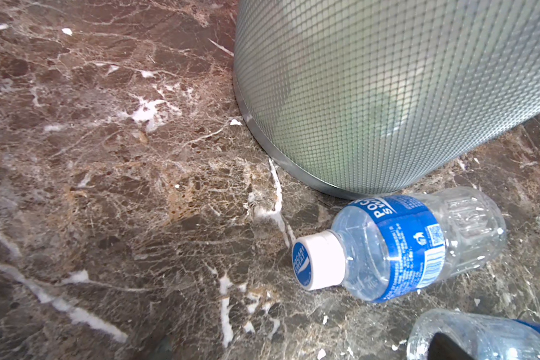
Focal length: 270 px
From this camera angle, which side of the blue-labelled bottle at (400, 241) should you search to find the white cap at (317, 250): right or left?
left

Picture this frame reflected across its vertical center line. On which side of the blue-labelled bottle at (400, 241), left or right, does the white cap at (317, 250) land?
right

